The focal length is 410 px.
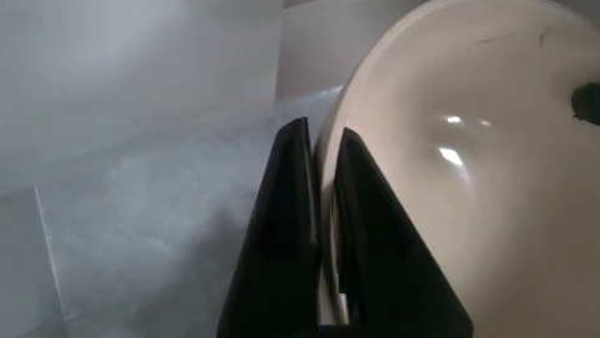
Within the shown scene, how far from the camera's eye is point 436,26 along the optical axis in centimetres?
12.5

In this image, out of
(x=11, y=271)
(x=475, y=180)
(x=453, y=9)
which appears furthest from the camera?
(x=11, y=271)

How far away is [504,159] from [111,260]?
0.72 m

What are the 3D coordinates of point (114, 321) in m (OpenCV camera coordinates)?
(-0.337, 0.277, 0.727)

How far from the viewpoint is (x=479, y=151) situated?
0.17m

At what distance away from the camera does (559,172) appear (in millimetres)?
163

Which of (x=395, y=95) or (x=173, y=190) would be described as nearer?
(x=395, y=95)

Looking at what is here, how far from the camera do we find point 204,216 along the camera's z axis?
2.442ft

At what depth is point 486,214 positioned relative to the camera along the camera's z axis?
16.9 cm

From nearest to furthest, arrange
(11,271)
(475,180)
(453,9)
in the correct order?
(453,9)
(475,180)
(11,271)

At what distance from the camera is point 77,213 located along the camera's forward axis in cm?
71.5

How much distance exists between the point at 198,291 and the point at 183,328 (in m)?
0.07

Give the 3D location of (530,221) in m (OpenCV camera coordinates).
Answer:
(0.093, 0.021, 0.166)

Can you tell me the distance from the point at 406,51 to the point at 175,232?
0.68m

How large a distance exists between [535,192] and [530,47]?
0.193 feet

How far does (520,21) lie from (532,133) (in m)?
0.05

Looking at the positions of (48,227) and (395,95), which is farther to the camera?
(48,227)

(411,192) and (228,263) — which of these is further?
(228,263)

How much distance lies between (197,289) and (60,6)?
0.61 metres

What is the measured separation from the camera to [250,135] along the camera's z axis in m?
0.76

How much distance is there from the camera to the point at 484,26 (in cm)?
13.5

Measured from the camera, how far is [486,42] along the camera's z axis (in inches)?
5.57

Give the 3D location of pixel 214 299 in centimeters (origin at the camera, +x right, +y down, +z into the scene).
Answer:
(-15.7, 23.8, 74.2)
